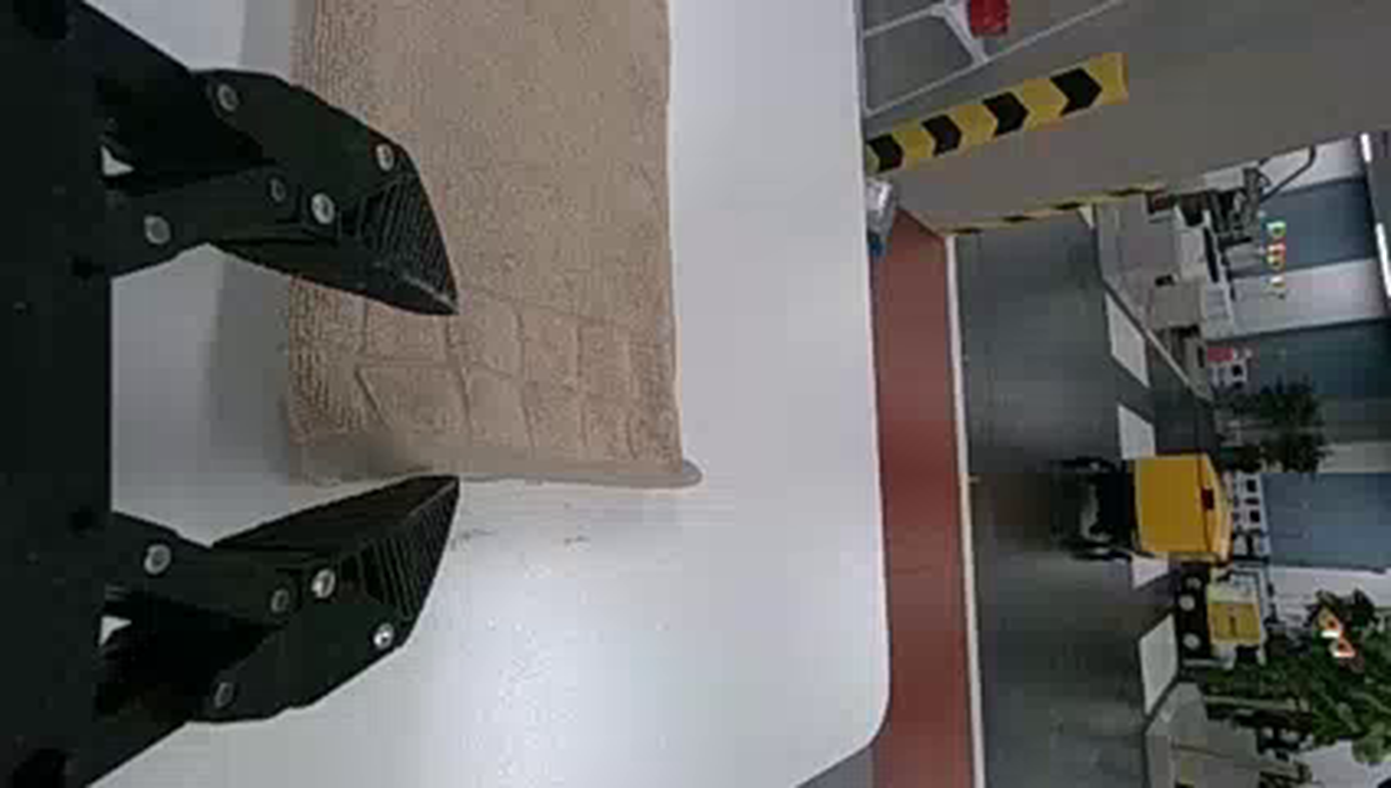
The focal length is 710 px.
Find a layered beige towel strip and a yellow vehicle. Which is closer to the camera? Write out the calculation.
Layered beige towel strip: pixel (519, 389), depth ≈ 25.5 cm
Yellow vehicle: pixel (1156, 513), depth ≈ 401.3 cm
Compare the depths: 25.5 < 401.3
Answer: layered beige towel strip
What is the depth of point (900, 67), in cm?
225.8
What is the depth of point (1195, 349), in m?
10.95
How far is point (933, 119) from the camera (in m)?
2.19
